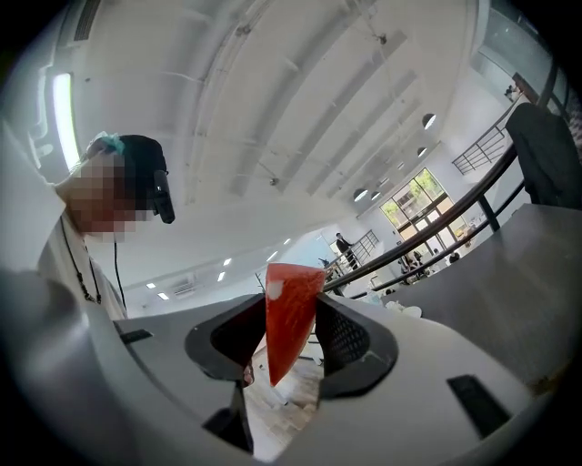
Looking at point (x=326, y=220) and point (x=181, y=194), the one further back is point (x=326, y=220).
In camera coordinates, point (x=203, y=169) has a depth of 206 cm.
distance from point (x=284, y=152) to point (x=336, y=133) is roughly 154 cm
